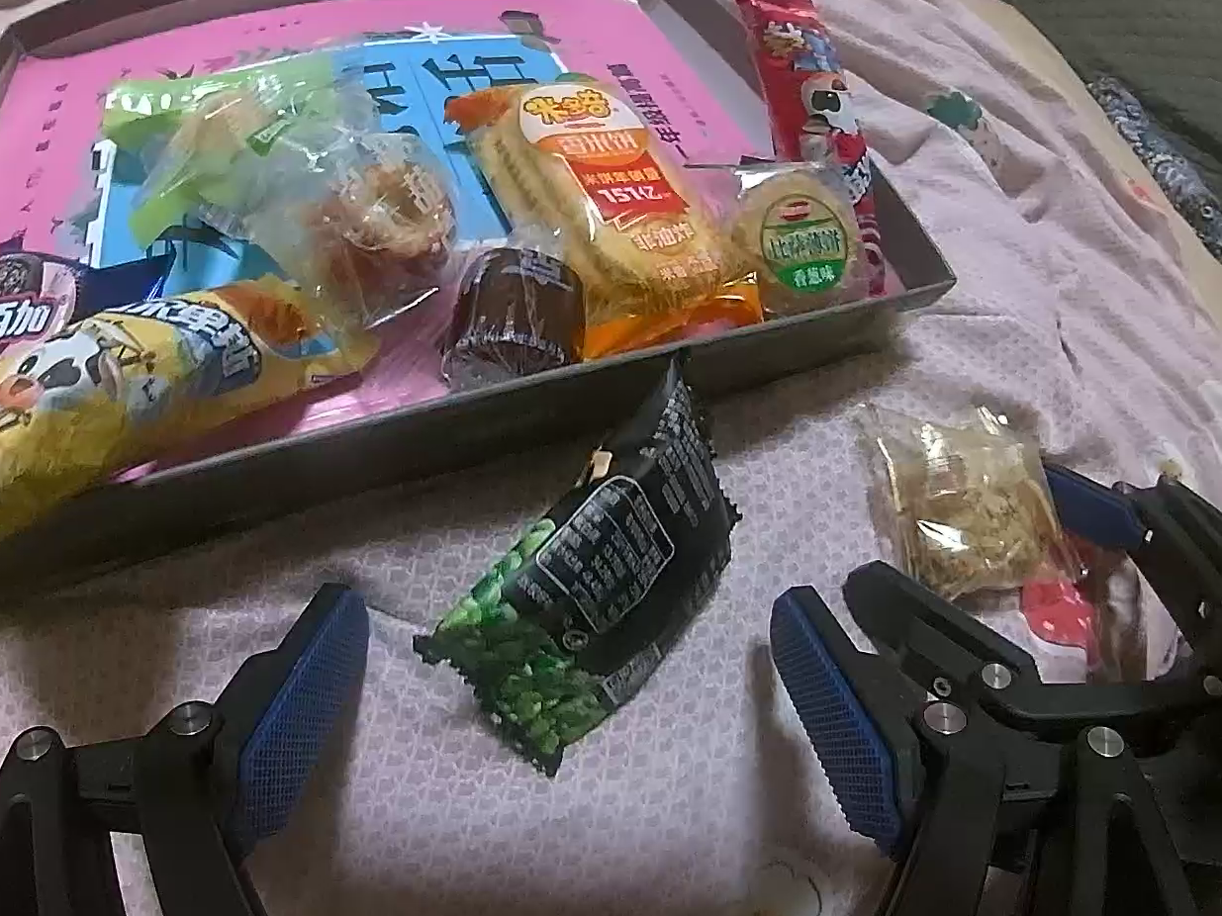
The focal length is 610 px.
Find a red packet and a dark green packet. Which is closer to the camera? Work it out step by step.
Red packet: pixel (814, 124), depth ≈ 15.2 cm
Dark green packet: pixel (584, 606), depth ≈ 9.7 cm
Comparison: 9.7 < 15.2
Closer: dark green packet
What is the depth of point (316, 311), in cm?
11.8
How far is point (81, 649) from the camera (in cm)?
8.9
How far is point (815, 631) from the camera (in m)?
0.097
